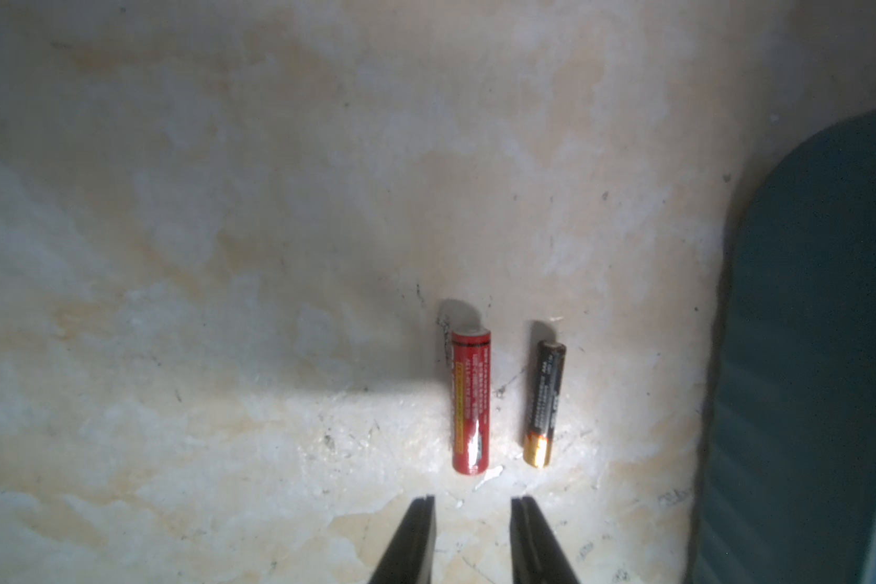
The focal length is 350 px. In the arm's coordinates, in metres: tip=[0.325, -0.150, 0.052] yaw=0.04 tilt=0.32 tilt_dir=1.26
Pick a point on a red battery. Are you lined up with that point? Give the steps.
Red battery: pixel (471, 341)
Spot straight below the gripper: (473, 458)
Offset right in the picture ≈ 0.000 m
Offset up in the picture ≈ 0.039 m
Picture right, in the arm's axes = (cos(yaw), sin(yaw)) = (cos(0.04), sin(0.04)) = (0.999, 0.040)
Picture up, in the arm's axes = (-sin(yaw), cos(yaw)) = (-0.040, 0.999)
Move = offset right × picture right + offset up × picture up = 0.000 × (0.999, 0.040) + 0.039 × (-0.040, 0.999) = (-0.002, 0.039) m
New position = tip + move = (0.325, -0.150) + (-0.002, 0.039) = (0.323, -0.111) m
Distance to move = √((-0.002)² + 0.039²) = 0.039 m
Lined up (within 0.02 m)? 0.039 ≥ 0.02, so no
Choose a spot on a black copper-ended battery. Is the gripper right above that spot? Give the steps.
Black copper-ended battery: pixel (548, 349)
Spot straight below the gripper: (473, 458)
Offset right in the picture ≈ 0.026 m
Offset up in the picture ≈ 0.034 m
Picture right, in the arm's axes = (cos(yaw), sin(yaw)) = (cos(0.04), sin(0.04)) = (0.999, 0.040)
Picture up, in the arm's axes = (-sin(yaw), cos(yaw)) = (-0.040, 0.999)
Move = offset right × picture right + offset up × picture up = 0.026 × (0.999, 0.040) + 0.034 × (-0.040, 0.999) = (0.025, 0.035) m
New position = tip + move = (0.325, -0.150) + (0.025, 0.035) = (0.350, -0.115) m
Distance to move = √(0.025² + 0.035²) = 0.043 m
Lined up (within 0.02 m)? 0.043 ≥ 0.02, so no
